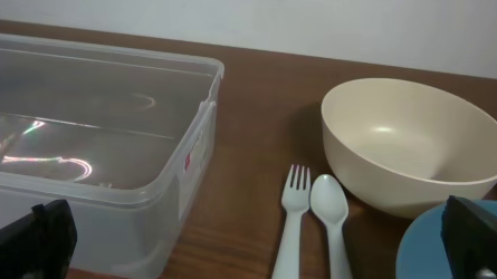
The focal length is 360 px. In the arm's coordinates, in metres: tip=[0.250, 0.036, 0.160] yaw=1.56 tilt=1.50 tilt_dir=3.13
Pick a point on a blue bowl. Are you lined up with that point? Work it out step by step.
Blue bowl: at (422, 262)
Where the gripper would land if lowered vertically: below the image
Gap right in the image: about 0.114 m
Gap up in the image: about 0.080 m
Image right, in the arm's axes = (cos(yaw), sin(yaw)) = (cos(1.56), sin(1.56)) = (0.011, 1.000)
Image up, in the arm's axes = (-sin(yaw), cos(yaw)) = (-1.000, 0.011)
Move = gap right * image right + gap up * image up = 0.114 * (0.011, 1.000) + 0.080 * (-1.000, 0.011) = (-0.079, 0.115) m
Goal = tip + move = (0.250, 0.036) + (-0.079, 0.115) = (0.171, 0.151) m
Length of the move = sqrt((-0.079)^2 + 0.115^2) = 0.140 m
Lined up (within 0.02 m)? 0.140 >= 0.02, so no
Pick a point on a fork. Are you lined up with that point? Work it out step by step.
Fork: at (295, 194)
Where the gripper would land if lowered vertically: below the image
Gap right in the image: about 0.047 m
Gap up in the image: about 0.176 m
Image right, in the arm's axes = (cos(yaw), sin(yaw)) = (cos(1.56), sin(1.56)) = (0.011, 1.000)
Image up, in the arm's axes = (-sin(yaw), cos(yaw)) = (-1.000, 0.011)
Move = gap right * image right + gap up * image up = 0.047 * (0.011, 1.000) + 0.176 * (-1.000, 0.011) = (-0.175, 0.049) m
Goal = tip + move = (0.250, 0.036) + (-0.175, 0.049) = (0.075, 0.085) m
Length of the move = sqrt((-0.175)^2 + 0.049^2) = 0.182 m
Lined up (within 0.02 m)? 0.182 >= 0.02, so no
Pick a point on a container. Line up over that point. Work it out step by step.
Container: at (40, 121)
Where the gripper would land if lowered vertically: below the image
Gap right in the image: about -0.237 m
Gap up in the image: about 0.277 m
Image right, in the arm's axes = (cos(yaw), sin(yaw)) = (cos(1.56), sin(1.56)) = (0.011, 1.000)
Image up, in the arm's axes = (-sin(yaw), cos(yaw)) = (-1.000, 0.011)
Move = gap right * image right + gap up * image up = -0.237 * (0.011, 1.000) + 0.277 * (-1.000, 0.011) = (-0.280, -0.234) m
Goal = tip + move = (0.250, 0.036) + (-0.280, -0.234) = (-0.030, -0.198) m
Length of the move = sqrt((-0.280)^2 + (-0.234)^2) = 0.365 m
Lined up before the move (within 0.02 m)? 0.365 >= 0.02, so no
